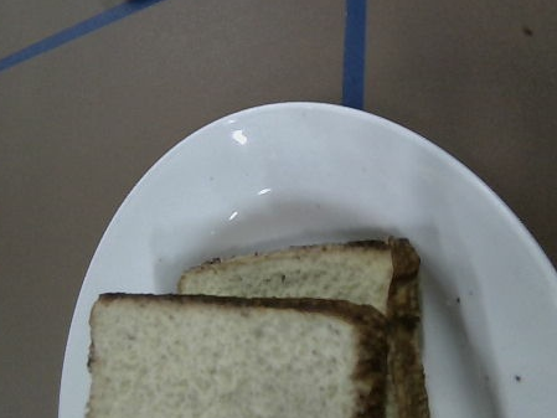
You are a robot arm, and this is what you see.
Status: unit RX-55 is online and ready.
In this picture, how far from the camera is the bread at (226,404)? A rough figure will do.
The depth of the bread at (226,404) is 185 mm.
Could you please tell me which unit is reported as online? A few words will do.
Unit RX-55
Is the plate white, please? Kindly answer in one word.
Yes
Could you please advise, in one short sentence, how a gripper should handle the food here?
Grip it gently by the crust so the soft slice isn't squashed or torn.
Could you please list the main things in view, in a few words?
Bread slices, white plate, blue tape lines
